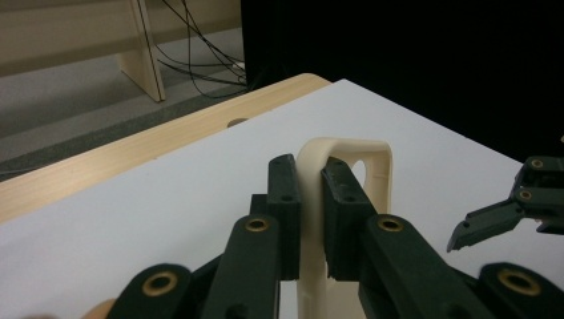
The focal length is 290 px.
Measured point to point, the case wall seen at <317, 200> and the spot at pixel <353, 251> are 2.1 cm apart.
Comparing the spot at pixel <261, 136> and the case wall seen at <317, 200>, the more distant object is the spot at pixel <261, 136>.
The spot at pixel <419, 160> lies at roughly 38.5 cm from the camera.
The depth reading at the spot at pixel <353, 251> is 7.9 cm.
